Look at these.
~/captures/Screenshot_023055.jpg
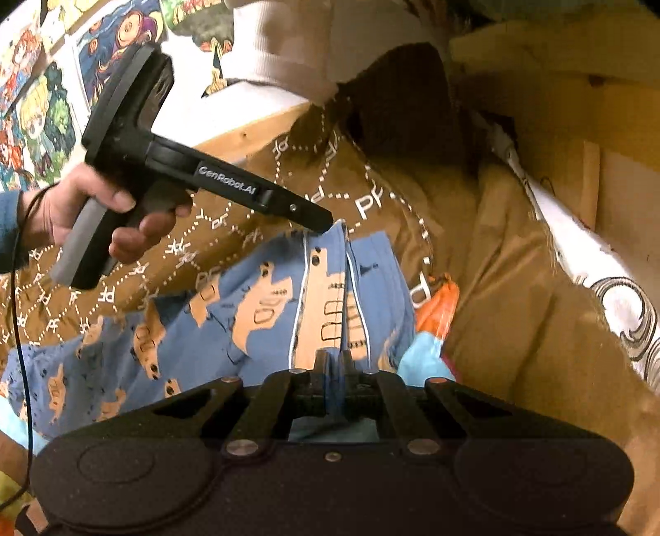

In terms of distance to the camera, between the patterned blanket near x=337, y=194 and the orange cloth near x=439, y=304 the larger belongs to the patterned blanket.
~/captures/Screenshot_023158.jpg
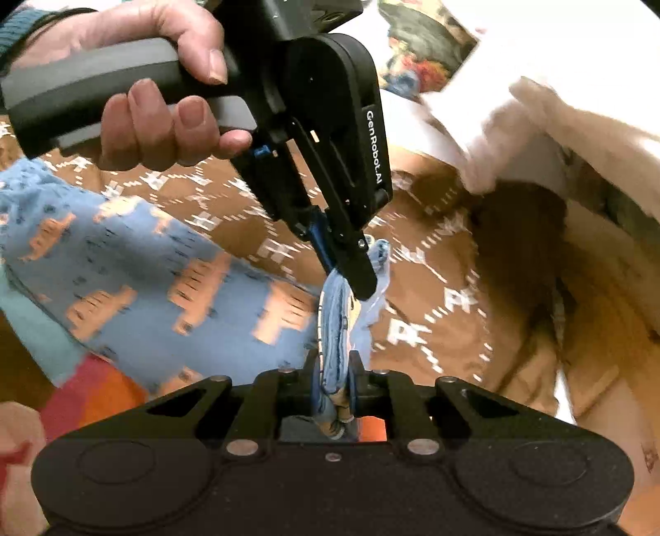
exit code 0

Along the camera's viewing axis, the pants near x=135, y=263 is 0.280 m out.
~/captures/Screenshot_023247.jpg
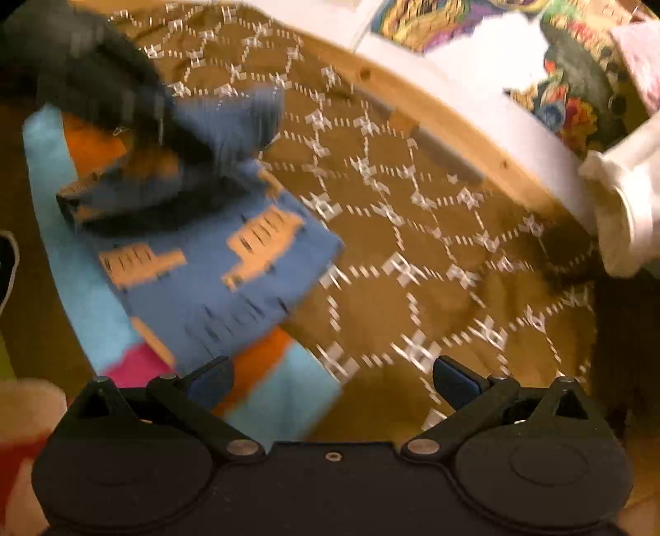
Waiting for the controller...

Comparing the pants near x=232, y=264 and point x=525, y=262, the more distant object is point x=525, y=262.
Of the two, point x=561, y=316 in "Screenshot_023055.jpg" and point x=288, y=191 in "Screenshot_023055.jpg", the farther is point x=288, y=191 in "Screenshot_023055.jpg".
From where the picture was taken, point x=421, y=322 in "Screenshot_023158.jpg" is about 0.272 m away.
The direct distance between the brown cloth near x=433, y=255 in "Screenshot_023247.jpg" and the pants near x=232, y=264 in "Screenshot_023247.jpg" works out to 0.198 m.
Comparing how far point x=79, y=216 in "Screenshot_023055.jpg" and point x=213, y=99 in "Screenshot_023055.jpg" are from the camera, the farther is point x=213, y=99 in "Screenshot_023055.jpg".
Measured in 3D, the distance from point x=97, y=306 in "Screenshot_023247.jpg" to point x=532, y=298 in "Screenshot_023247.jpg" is 0.397 m.
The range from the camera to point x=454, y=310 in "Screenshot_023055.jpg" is 0.163 m.
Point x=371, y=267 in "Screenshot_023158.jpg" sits 0.183 m from the camera.
